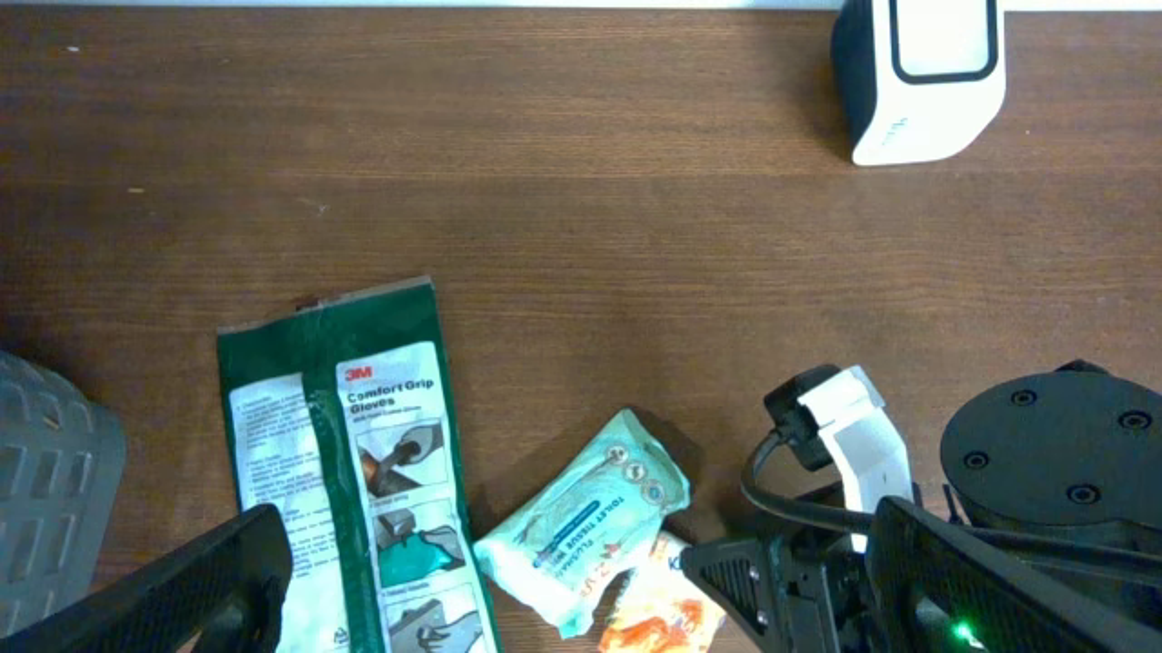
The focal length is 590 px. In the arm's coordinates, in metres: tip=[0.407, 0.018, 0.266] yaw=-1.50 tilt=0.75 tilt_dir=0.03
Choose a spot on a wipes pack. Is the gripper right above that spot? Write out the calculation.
Wipes pack: pixel (574, 537)
Going straight down, the gripper lands at: (560, 512)
Gap right in the picture ≈ 0.008 m
Gap up in the picture ≈ -0.013 m
Picture right, in the arm's axes = (cos(yaw), sin(yaw)) = (cos(-1.50), sin(-1.50)) = (0.071, -0.997)
Picture up, in the arm's axes = (-sin(yaw), cos(yaw)) = (0.997, 0.071)
Move = gap right * picture right + gap up * picture up = 0.008 * (0.071, -0.997) + (-0.013) * (0.997, 0.071) = (-0.012, -0.009) m
Target = tip + move = (0.407, 0.018) + (-0.012, -0.009) = (0.395, 0.009) m
Distance to move = sqrt((-0.012)^2 + (-0.009)^2) = 0.015 m
Lined up (within 0.02 m)? 0.015 < 0.02, so yes
